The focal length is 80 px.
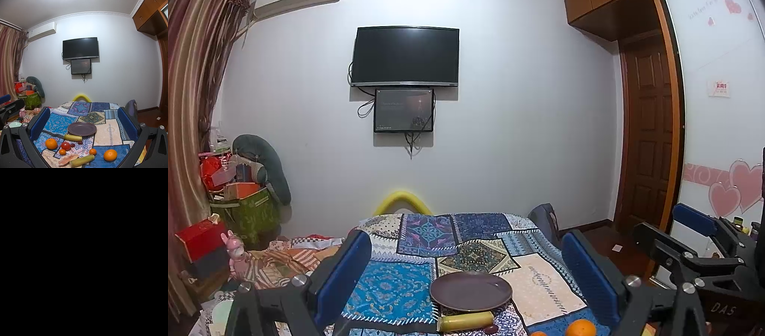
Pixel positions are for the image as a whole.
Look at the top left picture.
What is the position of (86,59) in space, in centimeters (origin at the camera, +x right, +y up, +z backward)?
(4.4, 47.3, -148.8)

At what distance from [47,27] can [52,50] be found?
2.117 feet

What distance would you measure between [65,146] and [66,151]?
33mm

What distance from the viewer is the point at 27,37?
5.436ft

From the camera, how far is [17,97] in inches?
52.43

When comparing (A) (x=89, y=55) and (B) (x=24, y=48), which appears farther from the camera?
(B) (x=24, y=48)

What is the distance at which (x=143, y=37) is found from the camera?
1314mm

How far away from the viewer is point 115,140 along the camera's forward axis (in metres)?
0.348

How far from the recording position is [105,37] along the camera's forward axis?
1.454 metres

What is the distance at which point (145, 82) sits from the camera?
1.447 metres

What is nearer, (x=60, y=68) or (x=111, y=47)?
(x=111, y=47)

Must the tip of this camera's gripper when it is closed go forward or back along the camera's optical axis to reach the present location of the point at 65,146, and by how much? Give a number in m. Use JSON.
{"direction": "forward", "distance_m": 0.170}

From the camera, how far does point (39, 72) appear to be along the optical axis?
171.4 cm

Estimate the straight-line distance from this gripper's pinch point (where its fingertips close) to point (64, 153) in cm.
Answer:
32.6

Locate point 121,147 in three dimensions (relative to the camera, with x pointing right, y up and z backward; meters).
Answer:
(0.200, -0.332, -0.289)

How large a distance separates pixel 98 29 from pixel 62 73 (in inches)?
50.56

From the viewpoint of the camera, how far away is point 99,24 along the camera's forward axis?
4.669 feet

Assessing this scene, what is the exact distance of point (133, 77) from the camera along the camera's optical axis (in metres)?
1.478

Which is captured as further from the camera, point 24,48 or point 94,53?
point 24,48

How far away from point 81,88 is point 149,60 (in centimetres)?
174.7

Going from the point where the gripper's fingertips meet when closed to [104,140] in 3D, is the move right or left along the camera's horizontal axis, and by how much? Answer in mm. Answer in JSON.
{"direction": "right", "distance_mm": 117}

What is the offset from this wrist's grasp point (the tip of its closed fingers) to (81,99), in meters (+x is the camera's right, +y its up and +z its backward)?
(-0.058, -0.281, -1.509)

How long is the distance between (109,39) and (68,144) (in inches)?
70.69

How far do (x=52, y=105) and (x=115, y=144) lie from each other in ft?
5.700

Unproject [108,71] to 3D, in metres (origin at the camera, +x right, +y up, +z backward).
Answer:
(0.480, 0.255, -1.532)
